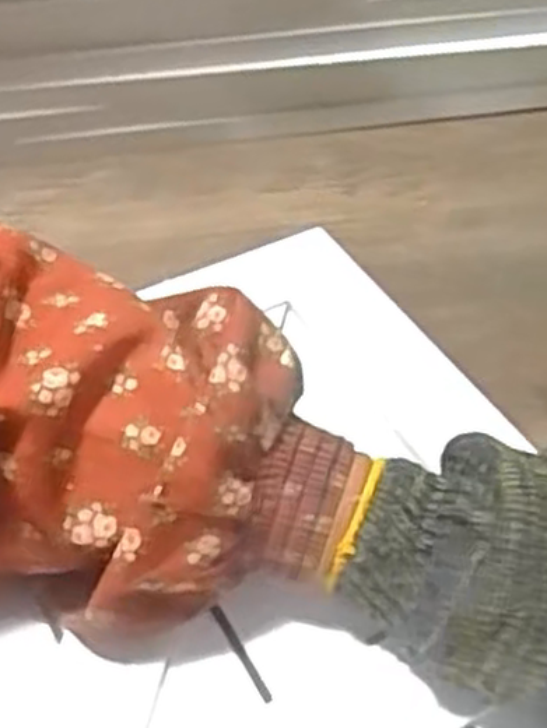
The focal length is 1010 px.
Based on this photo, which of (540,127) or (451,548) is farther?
(540,127)

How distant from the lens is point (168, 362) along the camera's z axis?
31.8 cm

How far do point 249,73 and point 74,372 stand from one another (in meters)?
0.290

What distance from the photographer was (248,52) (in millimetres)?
531

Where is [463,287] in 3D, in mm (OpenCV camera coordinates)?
(91, -37, 483)

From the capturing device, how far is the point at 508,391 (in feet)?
1.425

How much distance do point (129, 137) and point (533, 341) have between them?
9.65 inches

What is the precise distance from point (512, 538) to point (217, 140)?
1.059ft

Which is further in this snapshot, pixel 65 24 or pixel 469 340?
pixel 65 24

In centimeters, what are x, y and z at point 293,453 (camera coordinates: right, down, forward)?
(0.6, 2.8, 32.8)

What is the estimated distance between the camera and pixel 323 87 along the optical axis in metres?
0.554

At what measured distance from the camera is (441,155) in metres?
0.558

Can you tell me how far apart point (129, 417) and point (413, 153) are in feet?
1.003

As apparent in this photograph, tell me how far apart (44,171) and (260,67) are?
131mm

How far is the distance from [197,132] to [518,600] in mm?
338

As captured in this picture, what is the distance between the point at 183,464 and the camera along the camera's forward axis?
0.299 metres

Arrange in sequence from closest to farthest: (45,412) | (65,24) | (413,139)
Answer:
1. (45,412)
2. (65,24)
3. (413,139)

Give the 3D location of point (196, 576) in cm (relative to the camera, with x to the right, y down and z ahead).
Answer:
(-2.4, 6.5, 32.0)

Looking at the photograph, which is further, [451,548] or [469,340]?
[469,340]

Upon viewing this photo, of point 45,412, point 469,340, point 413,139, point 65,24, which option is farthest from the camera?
point 413,139

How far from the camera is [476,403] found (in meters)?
0.412

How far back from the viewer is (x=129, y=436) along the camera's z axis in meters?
0.314

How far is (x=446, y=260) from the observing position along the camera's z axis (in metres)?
0.499
